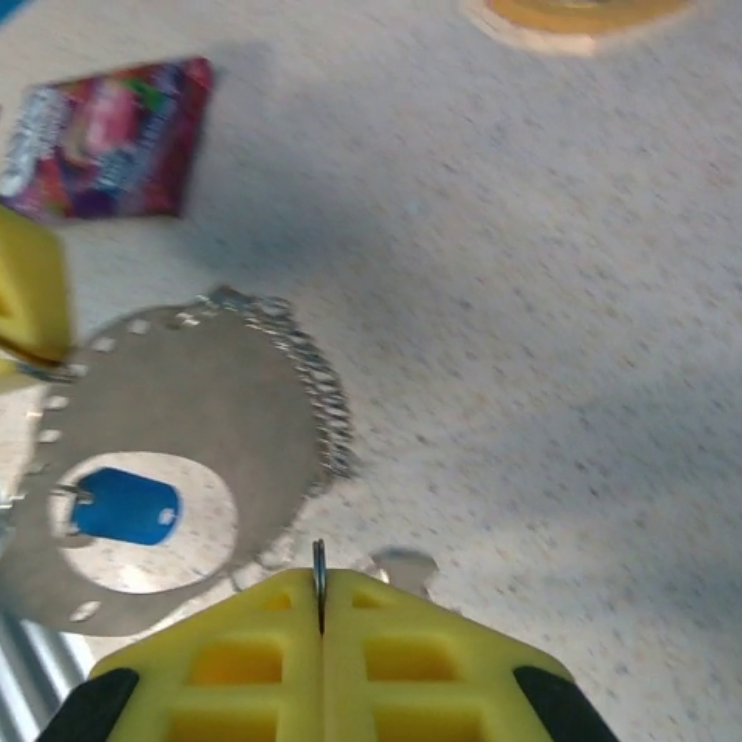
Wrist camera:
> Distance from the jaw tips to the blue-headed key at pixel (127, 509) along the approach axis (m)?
0.088 m
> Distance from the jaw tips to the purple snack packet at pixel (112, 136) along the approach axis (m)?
0.355 m
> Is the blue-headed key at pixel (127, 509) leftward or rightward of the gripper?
Left
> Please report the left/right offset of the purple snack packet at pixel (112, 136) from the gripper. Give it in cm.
Left 13.6 cm
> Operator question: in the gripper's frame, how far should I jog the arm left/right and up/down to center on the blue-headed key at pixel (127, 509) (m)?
Left 0.062 m and down 0.052 m
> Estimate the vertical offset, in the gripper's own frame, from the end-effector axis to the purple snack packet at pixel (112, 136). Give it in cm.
Up 3.9 cm
